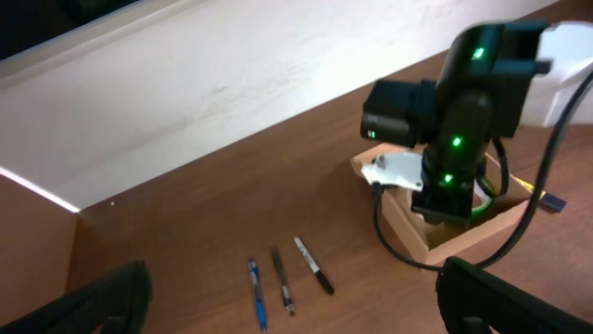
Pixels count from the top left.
if the hand moves 0.1 metres straight ahead, does it still fall short of the box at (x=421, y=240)
1) No 2) Yes
2

From the wrist camera, does the box show up left or right of the gripper?
1) right 2) left
1

